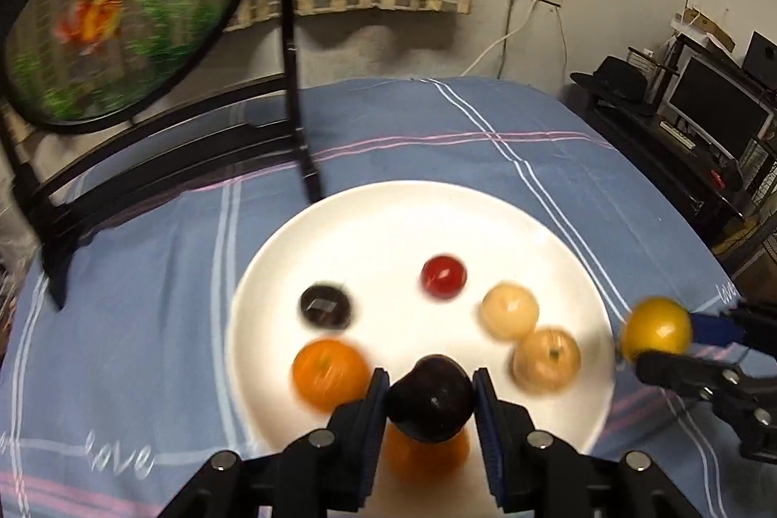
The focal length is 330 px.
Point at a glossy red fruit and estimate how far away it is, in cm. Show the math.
Pixel: (443, 277)
Opposite edges: (423, 267), (463, 287)
Apparent span = sqrt((463 - 423)^2 + (287 - 267)^2) = 45 px
True span: about 3.1 cm
Depth = focal length * true span / apparent span = 330 * 3.1 / 45 = 22.7 cm
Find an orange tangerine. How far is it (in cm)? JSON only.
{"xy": [330, 373], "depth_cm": 16.2}
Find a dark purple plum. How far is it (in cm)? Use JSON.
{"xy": [431, 406], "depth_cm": 10.5}
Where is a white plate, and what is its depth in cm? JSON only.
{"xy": [376, 220], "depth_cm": 26.3}
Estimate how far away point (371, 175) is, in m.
0.316
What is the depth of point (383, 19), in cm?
69.2
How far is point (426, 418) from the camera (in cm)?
10.5
